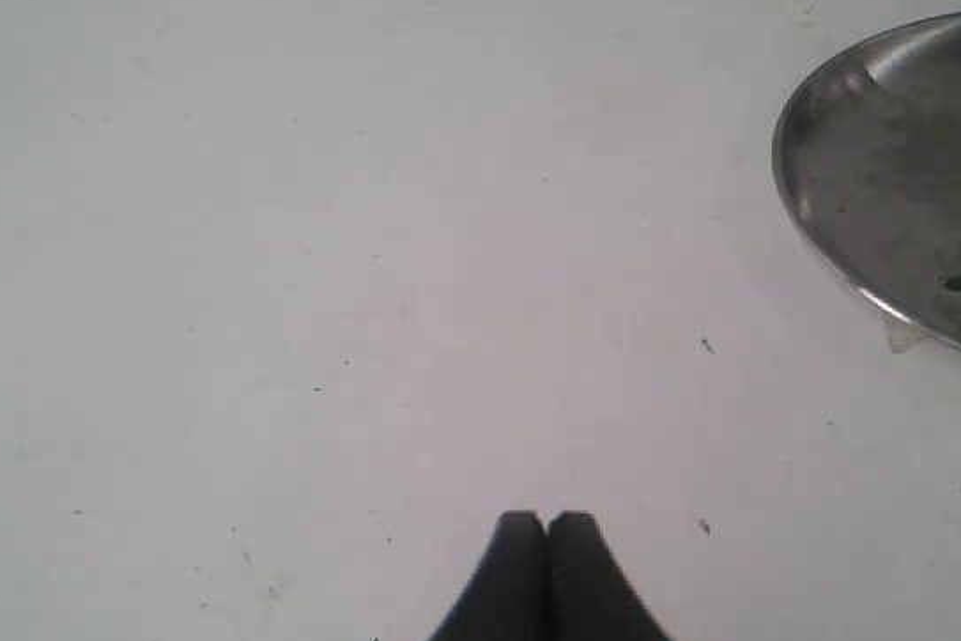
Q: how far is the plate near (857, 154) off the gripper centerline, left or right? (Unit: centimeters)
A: 13.3 cm to the right to line up with the plate near (857, 154).
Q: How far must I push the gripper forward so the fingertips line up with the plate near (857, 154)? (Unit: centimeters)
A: 27.2 cm.
